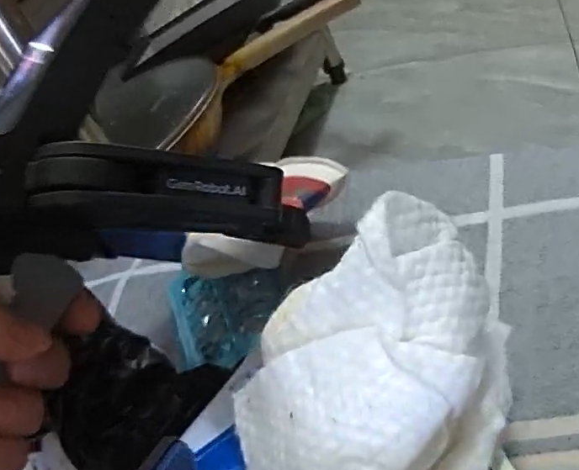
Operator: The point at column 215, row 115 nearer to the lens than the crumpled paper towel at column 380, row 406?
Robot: no
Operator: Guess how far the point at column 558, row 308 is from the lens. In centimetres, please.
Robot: approx. 19.8 cm
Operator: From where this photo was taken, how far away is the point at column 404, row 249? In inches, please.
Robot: approx. 5.0 in
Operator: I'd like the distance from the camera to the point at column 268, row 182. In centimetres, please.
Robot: approx. 18.7 cm
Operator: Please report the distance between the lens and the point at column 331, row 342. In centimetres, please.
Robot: approx. 12.1 cm
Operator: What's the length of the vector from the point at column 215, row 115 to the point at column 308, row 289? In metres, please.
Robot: approx. 0.483 m
